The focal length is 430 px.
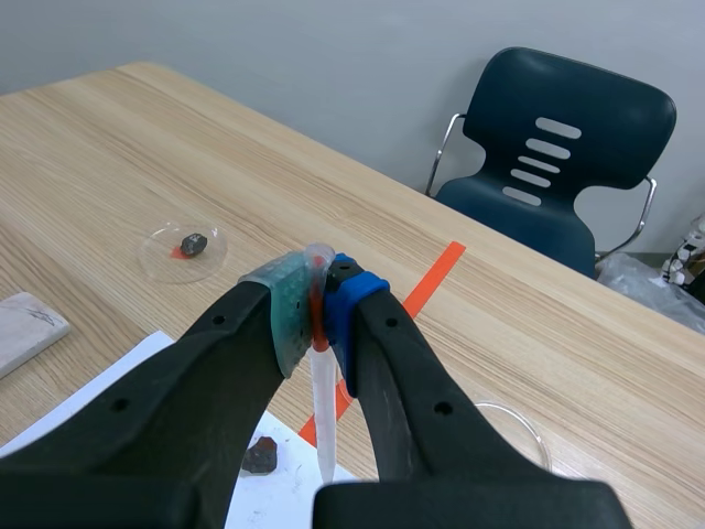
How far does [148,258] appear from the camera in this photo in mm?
457

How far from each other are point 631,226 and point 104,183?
171.6 centimetres

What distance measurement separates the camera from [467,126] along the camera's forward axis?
1.071 meters

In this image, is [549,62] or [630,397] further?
[549,62]

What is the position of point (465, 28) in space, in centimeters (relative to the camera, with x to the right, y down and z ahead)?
(25.0, -55.1, 100.6)

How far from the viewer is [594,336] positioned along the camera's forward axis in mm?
485

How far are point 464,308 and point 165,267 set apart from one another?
327 millimetres

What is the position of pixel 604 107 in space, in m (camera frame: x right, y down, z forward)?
(0.548, -0.346, 0.953)

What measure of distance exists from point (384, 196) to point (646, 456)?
0.414 meters

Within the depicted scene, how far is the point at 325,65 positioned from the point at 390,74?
0.163 metres

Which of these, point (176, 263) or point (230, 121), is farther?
point (230, 121)

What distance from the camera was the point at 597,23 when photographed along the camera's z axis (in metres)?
1.025

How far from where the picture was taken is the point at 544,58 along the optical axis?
95.7 cm

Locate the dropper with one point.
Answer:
[322,386]

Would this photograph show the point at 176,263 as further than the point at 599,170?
No

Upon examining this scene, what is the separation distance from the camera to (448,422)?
6.3cm

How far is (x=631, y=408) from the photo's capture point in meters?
0.426

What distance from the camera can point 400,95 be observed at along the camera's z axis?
43.88 inches
